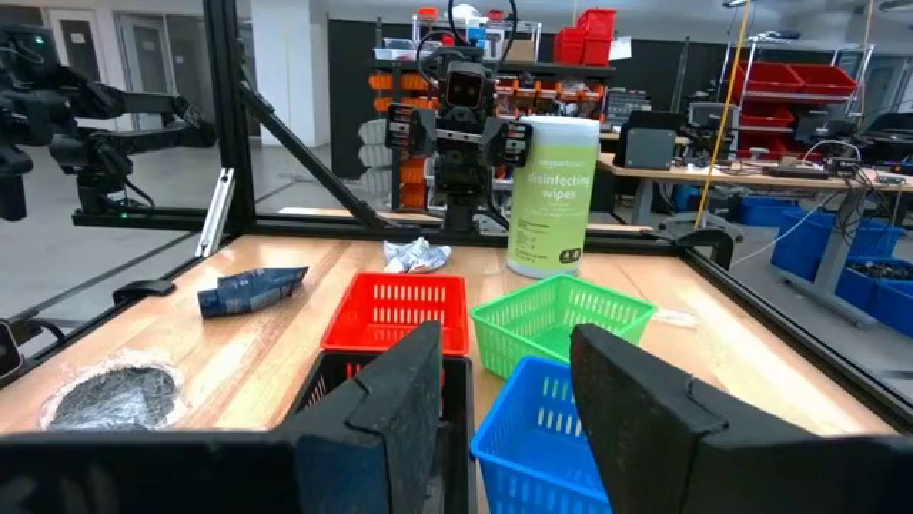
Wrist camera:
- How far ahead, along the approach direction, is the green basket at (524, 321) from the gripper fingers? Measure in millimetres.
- 332 mm.
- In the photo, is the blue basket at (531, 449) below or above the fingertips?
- Below.
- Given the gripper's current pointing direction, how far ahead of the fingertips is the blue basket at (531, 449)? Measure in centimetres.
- 17.2 cm.
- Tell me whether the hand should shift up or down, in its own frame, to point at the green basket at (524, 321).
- Down.
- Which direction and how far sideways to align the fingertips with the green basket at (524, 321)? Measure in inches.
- Right by 2.3 in.
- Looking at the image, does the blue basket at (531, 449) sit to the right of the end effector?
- Yes.
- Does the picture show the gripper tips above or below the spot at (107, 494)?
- Above.
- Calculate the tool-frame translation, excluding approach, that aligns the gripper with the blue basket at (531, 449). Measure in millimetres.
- Right by 43 mm and down by 190 mm.
